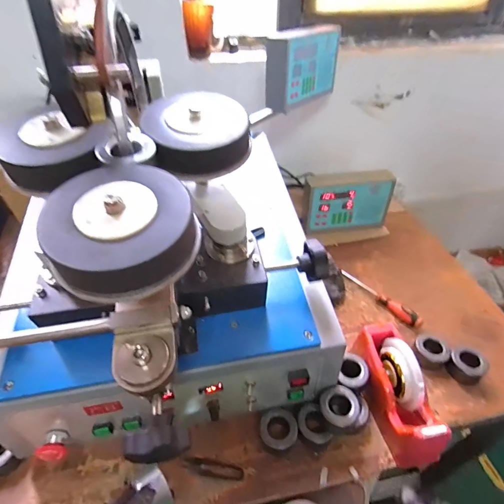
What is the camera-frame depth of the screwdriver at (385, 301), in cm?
73.4
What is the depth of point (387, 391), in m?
0.506
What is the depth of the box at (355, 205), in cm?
89.1
